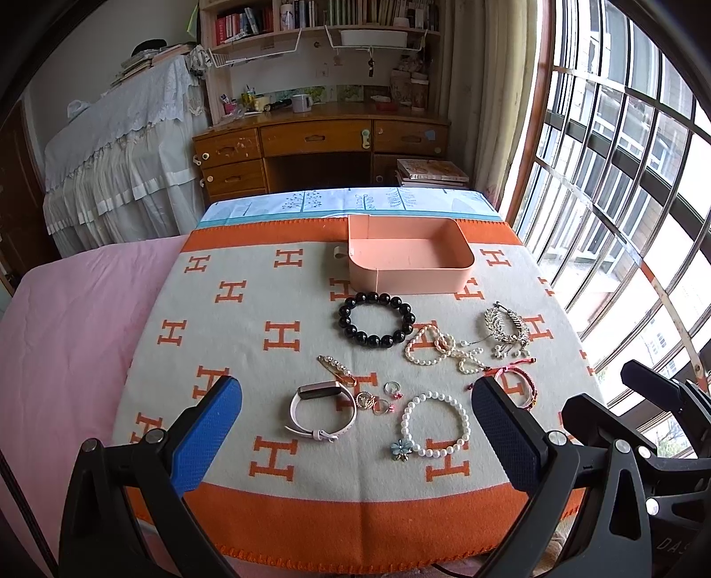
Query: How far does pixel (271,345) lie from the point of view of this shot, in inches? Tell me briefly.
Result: The camera is separated from pixel (271,345) by 12.5 inches.
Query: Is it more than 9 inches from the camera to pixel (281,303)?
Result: yes
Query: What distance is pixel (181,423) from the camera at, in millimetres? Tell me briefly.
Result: From where the picture was taken, pixel (181,423) is about 71 millimetres away.
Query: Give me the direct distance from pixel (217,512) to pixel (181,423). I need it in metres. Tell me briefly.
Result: The direct distance between pixel (217,512) and pixel (181,423) works out to 0.217 metres.
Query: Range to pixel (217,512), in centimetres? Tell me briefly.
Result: Pixel (217,512) lies at roughly 18.4 centimetres from the camera.
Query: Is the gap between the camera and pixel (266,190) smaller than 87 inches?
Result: yes
